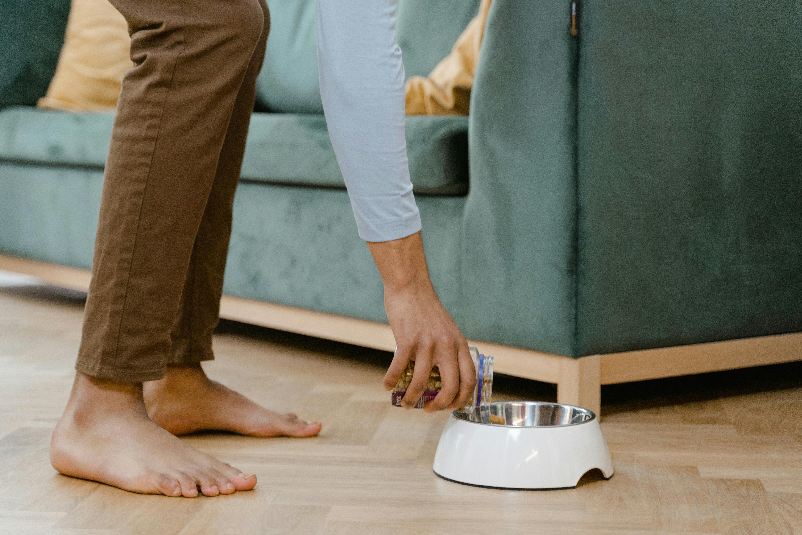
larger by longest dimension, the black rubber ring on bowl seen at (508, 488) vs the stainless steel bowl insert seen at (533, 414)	black rubber ring on bowl
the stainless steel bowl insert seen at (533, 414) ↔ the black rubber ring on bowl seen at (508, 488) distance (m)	0.18
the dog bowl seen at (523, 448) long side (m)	0.20
